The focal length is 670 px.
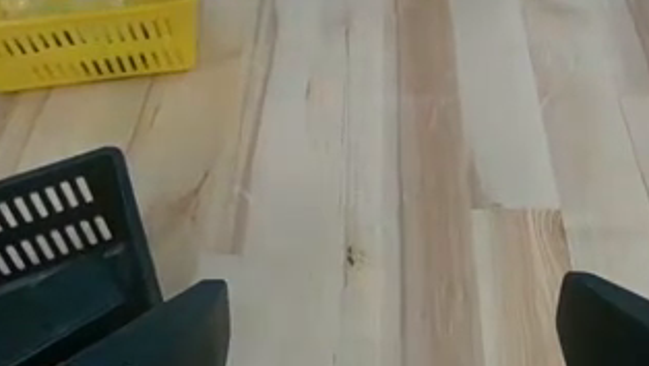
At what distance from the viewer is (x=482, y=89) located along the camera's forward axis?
1.255 ft

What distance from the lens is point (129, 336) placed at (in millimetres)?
82

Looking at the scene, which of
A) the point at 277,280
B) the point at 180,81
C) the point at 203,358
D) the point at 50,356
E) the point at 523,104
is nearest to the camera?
the point at 203,358

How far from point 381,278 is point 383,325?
0.080 feet

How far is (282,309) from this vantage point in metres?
0.303

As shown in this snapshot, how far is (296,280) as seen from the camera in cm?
31.2

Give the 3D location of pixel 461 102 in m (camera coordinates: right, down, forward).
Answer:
(0.078, -0.045, 0.377)

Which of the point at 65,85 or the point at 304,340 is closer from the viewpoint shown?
the point at 304,340

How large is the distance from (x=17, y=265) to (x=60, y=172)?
0.180ft

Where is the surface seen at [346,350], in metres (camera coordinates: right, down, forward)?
(0.009, 0.072, 0.287)

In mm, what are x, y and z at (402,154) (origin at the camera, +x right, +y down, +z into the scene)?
(41, -15, 356)

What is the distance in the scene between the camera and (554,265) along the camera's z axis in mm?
306

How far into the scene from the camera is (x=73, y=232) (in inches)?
12.50

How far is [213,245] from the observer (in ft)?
1.077

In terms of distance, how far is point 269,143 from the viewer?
36.9 centimetres

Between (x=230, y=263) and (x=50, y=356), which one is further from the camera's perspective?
(x=230, y=263)

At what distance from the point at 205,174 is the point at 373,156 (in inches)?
3.52

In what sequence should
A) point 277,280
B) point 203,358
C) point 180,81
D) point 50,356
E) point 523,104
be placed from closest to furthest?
point 203,358
point 50,356
point 277,280
point 523,104
point 180,81

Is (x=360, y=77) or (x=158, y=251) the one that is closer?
(x=158, y=251)

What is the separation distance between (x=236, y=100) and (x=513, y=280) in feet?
0.618

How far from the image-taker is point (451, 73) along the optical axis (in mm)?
392

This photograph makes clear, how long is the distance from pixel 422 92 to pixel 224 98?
0.116 meters

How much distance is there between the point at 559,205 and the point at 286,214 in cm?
13.5
